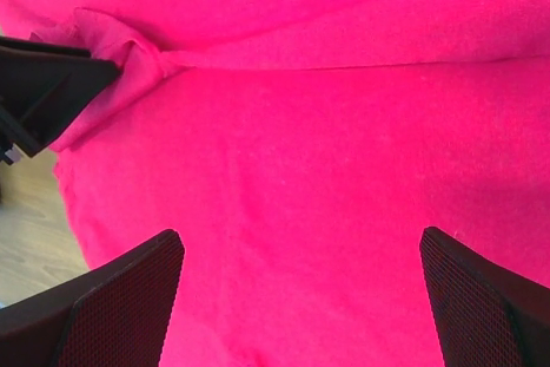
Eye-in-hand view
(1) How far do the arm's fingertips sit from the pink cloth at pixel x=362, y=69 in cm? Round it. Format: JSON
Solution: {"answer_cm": 12}
